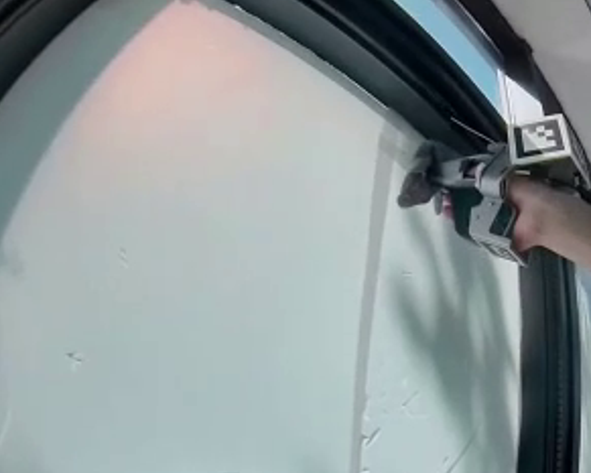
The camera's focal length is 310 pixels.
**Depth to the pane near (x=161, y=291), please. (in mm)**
251mm

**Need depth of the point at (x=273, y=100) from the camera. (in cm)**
37.0cm

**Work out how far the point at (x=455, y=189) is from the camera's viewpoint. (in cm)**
36.9cm

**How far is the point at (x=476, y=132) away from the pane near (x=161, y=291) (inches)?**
17.5in

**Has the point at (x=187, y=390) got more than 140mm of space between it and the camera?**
yes

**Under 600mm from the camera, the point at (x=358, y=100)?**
yes

